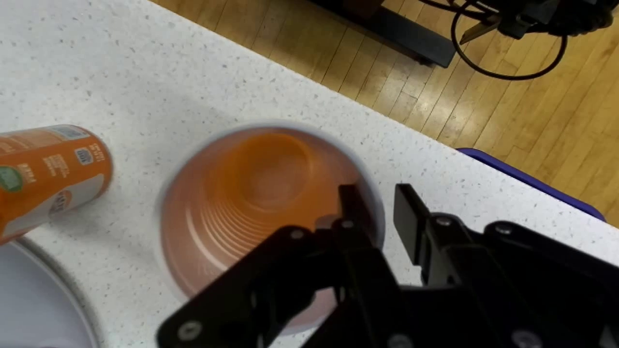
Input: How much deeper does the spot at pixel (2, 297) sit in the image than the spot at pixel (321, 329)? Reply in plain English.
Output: Depth difference is 18.6 centimetres.
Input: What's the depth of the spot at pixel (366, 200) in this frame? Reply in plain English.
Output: 16.8 centimetres from the camera.
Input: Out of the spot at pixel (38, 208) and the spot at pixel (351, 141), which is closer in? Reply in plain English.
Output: It's the spot at pixel (38, 208).
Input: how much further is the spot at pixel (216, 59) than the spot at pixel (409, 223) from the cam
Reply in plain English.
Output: The spot at pixel (216, 59) is farther by 9.4 centimetres.
